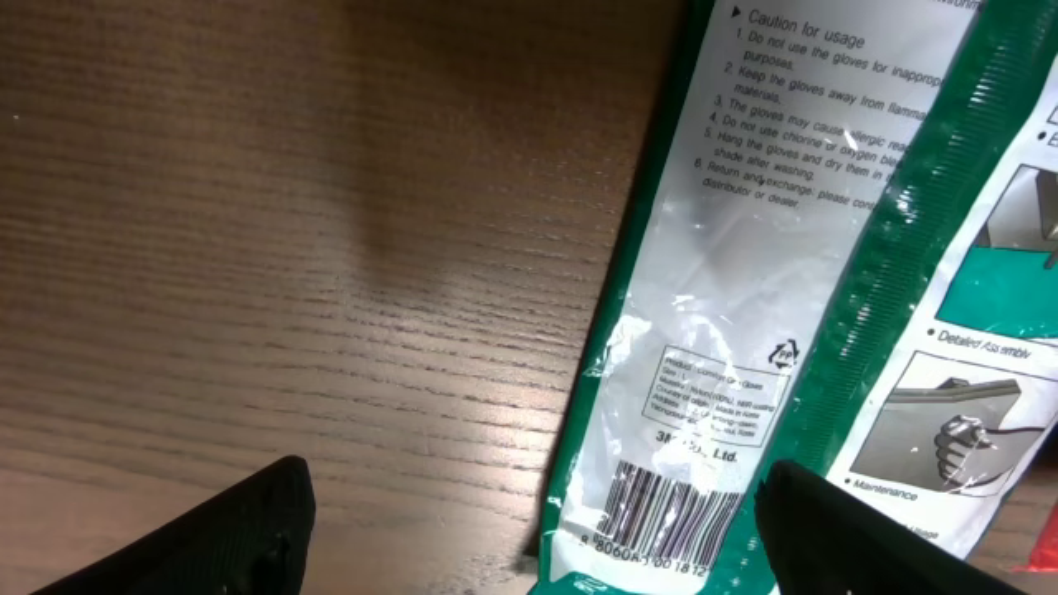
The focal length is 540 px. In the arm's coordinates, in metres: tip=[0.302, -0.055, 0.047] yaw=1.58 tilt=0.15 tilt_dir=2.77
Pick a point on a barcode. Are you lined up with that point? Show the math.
Barcode: at (667, 521)
Spot straight below the gripper: (518, 354)
Gap right in the image ≈ 0.044 m
Gap up in the image ≈ -0.049 m
Image right, in the arm's axes = (cos(yaw), sin(yaw)) = (cos(1.58), sin(1.58)) = (-0.009, 1.000)
Image up, in the arm's axes = (-sin(yaw), cos(yaw)) = (-1.000, -0.009)
Move = gap right × image right + gap up × image up = 0.044 × (-0.009, 1.000) + (-0.049) × (-1.000, -0.009) = (0.049, 0.044) m
New position = tip + move = (0.302, -0.055) + (0.049, 0.044) = (0.351, -0.011) m
Distance to move = √(0.049² + 0.044²) = 0.066 m
Lined up (within 0.02 m)? 0.066 ≥ 0.02, so no
